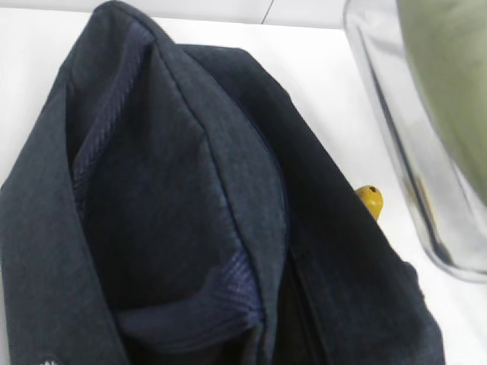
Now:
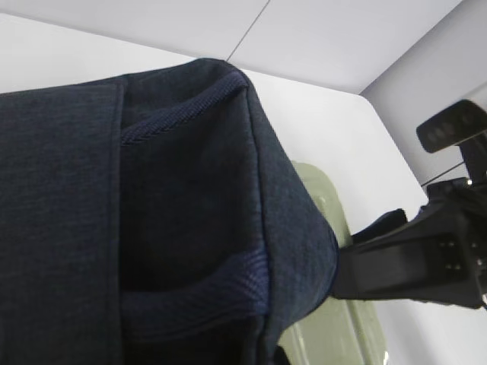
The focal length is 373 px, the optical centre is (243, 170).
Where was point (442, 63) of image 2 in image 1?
out of view
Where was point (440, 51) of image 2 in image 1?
out of view
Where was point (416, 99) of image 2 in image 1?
out of view
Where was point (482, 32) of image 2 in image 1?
out of view
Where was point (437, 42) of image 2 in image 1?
out of view
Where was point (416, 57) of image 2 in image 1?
out of view
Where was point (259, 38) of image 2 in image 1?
out of view
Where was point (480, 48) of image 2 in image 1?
out of view
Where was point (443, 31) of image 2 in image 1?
out of view
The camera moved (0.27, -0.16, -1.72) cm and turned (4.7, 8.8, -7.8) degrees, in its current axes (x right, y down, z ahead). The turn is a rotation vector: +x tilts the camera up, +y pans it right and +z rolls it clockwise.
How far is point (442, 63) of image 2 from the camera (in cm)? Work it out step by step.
Match in image 1: out of view, so can't triangulate
Estimated depth: about 73.2 cm
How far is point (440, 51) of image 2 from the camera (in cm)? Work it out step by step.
Match in image 1: out of view, so can't triangulate
Estimated depth: about 73.0 cm
